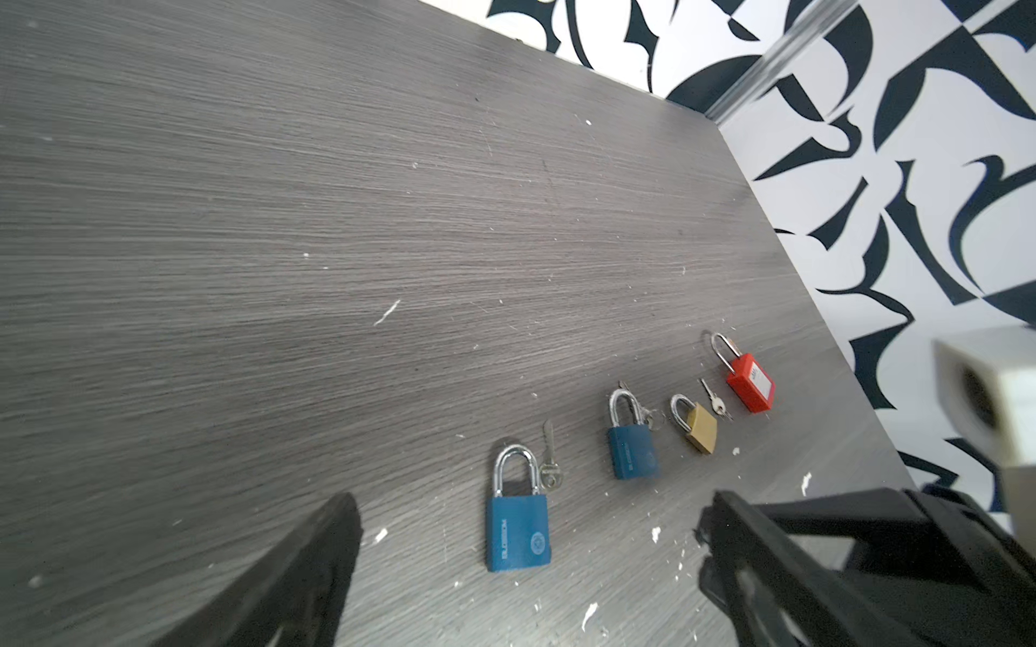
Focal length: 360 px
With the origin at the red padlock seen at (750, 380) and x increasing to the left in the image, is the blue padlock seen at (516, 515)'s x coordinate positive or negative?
positive
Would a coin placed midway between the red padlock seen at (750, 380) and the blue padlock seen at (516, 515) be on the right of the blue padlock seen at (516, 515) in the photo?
yes
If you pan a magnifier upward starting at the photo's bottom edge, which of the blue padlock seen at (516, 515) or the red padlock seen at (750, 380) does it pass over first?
the blue padlock
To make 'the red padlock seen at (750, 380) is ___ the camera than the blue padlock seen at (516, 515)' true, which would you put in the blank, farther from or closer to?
farther from
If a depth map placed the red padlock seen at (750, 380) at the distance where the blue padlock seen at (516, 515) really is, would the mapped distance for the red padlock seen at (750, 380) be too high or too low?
too low
